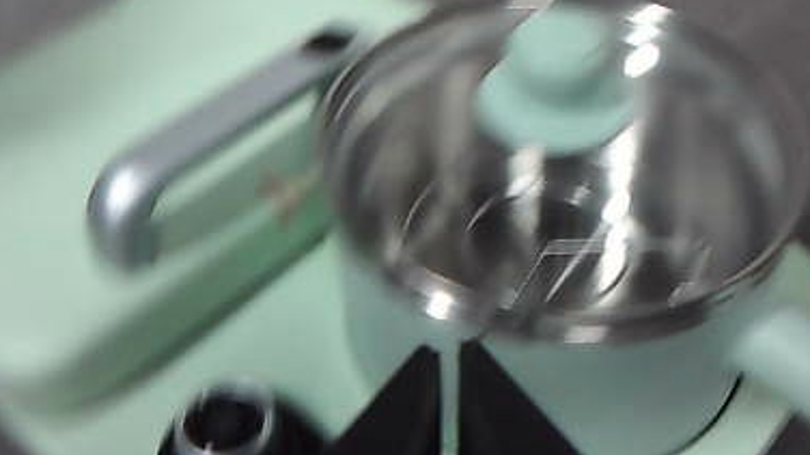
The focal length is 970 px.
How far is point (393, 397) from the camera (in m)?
0.104
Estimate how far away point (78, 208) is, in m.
0.377
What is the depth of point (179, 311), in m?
0.360
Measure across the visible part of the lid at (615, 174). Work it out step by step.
Actual size ≈ 15.4 cm
Opposite edges: (324, 132), (801, 201)
Apparent size = √((801 - 324)² + (201 - 132)²) = 482 px
